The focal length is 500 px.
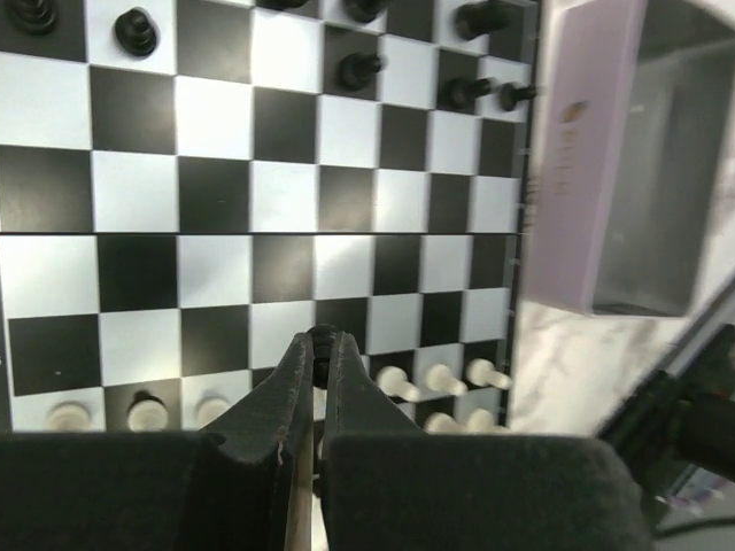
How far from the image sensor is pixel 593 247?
0.942 ft

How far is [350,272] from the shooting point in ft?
0.823

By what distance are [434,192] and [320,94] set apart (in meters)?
0.079

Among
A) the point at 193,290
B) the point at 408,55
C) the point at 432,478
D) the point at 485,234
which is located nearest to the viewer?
the point at 432,478

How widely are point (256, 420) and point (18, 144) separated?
16.2cm

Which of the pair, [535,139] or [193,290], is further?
[535,139]

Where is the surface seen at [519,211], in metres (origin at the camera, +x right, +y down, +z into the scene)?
(0.090, -0.038, 0.300)

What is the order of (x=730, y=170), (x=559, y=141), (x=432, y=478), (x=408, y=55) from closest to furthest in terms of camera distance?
1. (x=432, y=478)
2. (x=408, y=55)
3. (x=559, y=141)
4. (x=730, y=170)

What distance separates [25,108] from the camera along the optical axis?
176mm

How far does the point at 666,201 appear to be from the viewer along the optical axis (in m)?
0.366

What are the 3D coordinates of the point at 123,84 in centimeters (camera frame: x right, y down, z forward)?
(-9.5, -7.4, 19.0)

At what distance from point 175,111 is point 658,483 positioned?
0.482m

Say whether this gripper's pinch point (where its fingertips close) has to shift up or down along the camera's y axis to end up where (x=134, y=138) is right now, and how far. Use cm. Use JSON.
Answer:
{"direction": "up", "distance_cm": 7.5}

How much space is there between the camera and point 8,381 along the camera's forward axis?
0.611 feet

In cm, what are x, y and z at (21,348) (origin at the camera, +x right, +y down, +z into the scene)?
(-13.5, 2.8, 18.7)

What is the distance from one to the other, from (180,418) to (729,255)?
0.477 meters

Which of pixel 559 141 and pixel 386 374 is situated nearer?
pixel 386 374

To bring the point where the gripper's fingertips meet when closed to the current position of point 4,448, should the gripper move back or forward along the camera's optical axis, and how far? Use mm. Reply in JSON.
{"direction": "back", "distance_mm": 116}

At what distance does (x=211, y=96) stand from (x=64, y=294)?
10.0cm

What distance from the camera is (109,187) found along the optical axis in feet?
0.633

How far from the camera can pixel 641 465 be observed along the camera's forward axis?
0.419 meters

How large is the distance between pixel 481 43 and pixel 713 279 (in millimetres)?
329

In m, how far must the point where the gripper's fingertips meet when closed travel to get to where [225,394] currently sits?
0.102

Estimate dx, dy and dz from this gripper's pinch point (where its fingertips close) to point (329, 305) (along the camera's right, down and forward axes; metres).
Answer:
(-0.007, -0.005, 0.099)

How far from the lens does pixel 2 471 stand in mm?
31

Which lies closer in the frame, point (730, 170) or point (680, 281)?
point (680, 281)

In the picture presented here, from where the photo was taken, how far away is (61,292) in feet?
0.625
